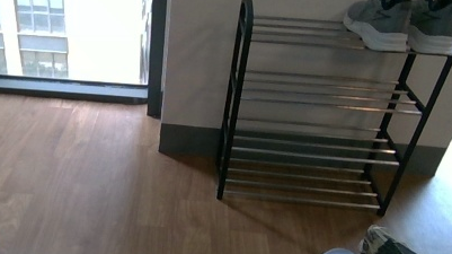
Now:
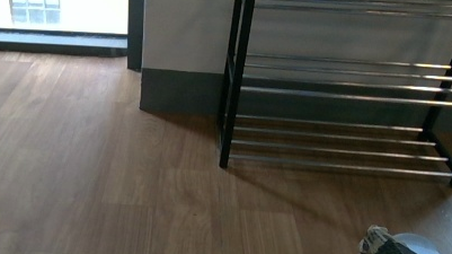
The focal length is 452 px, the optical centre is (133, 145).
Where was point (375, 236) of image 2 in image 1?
on the gripper
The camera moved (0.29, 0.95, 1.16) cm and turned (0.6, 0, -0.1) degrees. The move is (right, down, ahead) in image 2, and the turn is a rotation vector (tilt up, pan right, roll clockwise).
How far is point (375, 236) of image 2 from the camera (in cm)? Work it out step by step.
Same point in image 1: it moves with the camera, so can't triangulate
Depth by eye ≈ 9.4 cm
